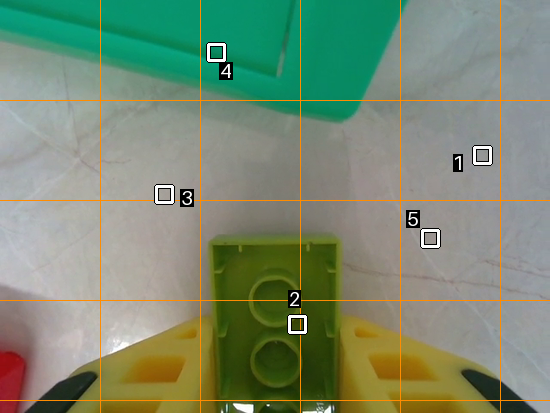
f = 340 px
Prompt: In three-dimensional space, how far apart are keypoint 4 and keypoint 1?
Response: about 0.074 metres

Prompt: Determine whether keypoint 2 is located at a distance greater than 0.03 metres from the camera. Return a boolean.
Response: true

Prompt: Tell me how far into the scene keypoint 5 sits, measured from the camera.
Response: about 0.092 metres

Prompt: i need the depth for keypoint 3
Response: about 0.096 metres

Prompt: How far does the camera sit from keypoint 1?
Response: about 0.090 metres

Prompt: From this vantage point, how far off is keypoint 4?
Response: about 0.059 metres

